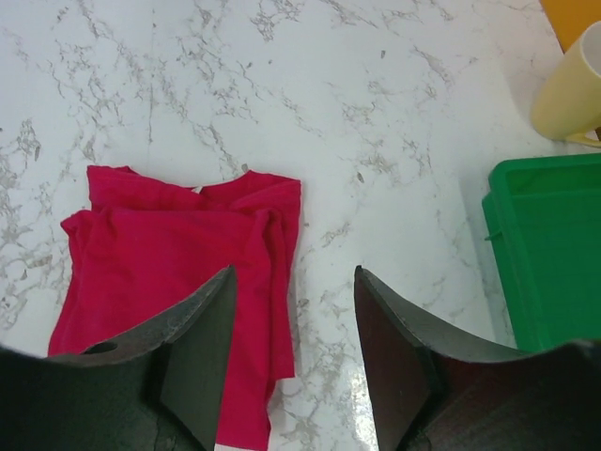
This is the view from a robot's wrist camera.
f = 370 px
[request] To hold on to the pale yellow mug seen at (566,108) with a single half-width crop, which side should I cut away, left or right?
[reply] Left.
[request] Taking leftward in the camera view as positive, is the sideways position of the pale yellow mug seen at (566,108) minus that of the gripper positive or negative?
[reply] Negative.
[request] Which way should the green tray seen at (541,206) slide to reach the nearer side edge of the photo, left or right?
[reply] Right.
